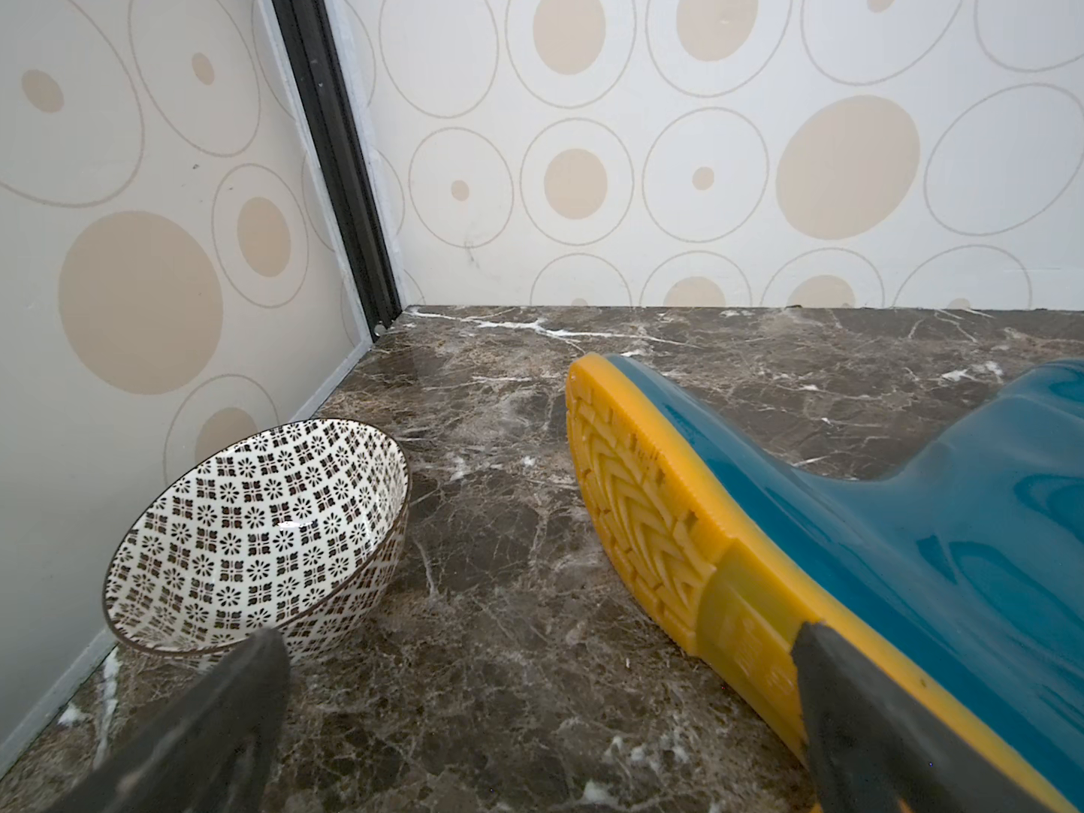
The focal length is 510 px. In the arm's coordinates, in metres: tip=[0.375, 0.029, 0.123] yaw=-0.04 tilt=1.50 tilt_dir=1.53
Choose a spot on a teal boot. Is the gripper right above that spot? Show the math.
Teal boot: at (994, 544)
Where the gripper would land: below the image
Error right in the image ≈ 0.160 m
Error up in the image ≈ 0.069 m
Image right, in the arm's axes = (cos(yaw), sin(yaw)) = (cos(-0.04), sin(-0.04)) = (0.999, -0.040)
Image up, in the arm's axes = (-sin(yaw), cos(yaw)) = (0.040, 0.999)
Move = error right × image right + error up × image up = 0.160 × (0.999, -0.040) + 0.069 × (0.040, 0.999) = (0.163, 0.063) m
Target = tip + move = (0.375, 0.029) + (0.163, 0.063) = (0.538, 0.092) m
Distance to move = √(0.163² + 0.063²) = 0.175 m
Lined up (within 0.02 m)? 0.175 ≥ 0.02, so no
